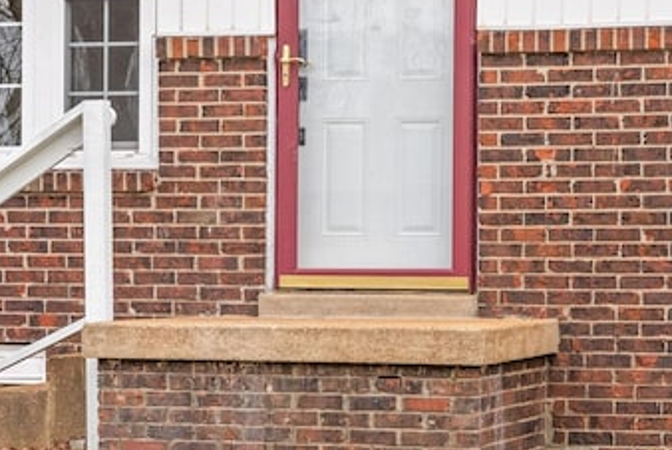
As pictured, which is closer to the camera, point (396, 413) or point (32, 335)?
point (396, 413)

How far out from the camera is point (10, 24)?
11583 millimetres

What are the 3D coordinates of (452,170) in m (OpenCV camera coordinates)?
(0.53, -0.25, 10.99)

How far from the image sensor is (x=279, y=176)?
11.2 meters

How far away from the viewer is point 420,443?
9707mm

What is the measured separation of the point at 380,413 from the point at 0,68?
3008 millimetres

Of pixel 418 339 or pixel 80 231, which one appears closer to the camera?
pixel 418 339

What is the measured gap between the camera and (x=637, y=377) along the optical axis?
10.7 m

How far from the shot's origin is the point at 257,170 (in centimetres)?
1115

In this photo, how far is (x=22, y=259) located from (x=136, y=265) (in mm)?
577

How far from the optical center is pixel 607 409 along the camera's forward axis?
35.2ft

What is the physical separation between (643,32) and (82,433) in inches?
121

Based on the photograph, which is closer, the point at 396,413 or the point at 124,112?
the point at 396,413

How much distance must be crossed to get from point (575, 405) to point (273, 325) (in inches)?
65.5

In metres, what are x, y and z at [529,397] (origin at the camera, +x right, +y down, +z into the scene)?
(0.84, 0.75, 10.44)

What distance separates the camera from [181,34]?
11.2 m

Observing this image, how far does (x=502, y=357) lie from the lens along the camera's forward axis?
985cm

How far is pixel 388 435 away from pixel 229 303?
1698mm

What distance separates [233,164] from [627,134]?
1847 millimetres

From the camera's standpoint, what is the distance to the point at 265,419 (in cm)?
990

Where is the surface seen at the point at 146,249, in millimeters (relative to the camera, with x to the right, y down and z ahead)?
(-897, 117, 11333)
